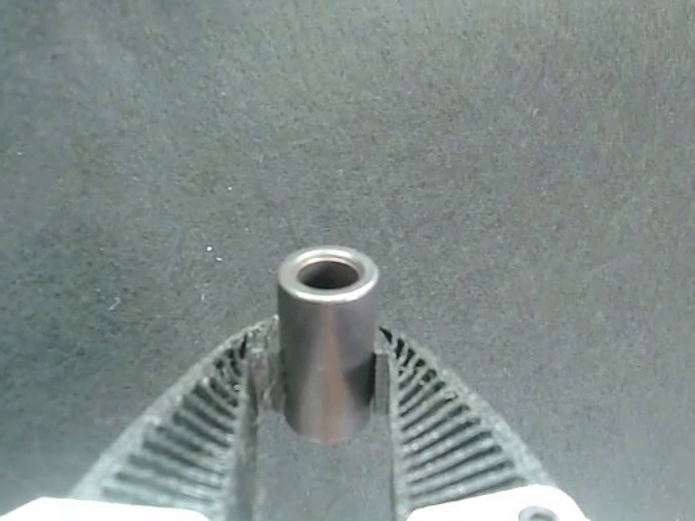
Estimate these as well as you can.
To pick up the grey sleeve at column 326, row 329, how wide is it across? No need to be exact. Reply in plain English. A grasp on the grey sleeve at column 326, row 329 requires a jaw opening of about 2 cm.
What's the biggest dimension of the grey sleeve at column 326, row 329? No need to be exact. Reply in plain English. The true length of the grey sleeve at column 326, row 329, not its pixel size, is 4 cm.
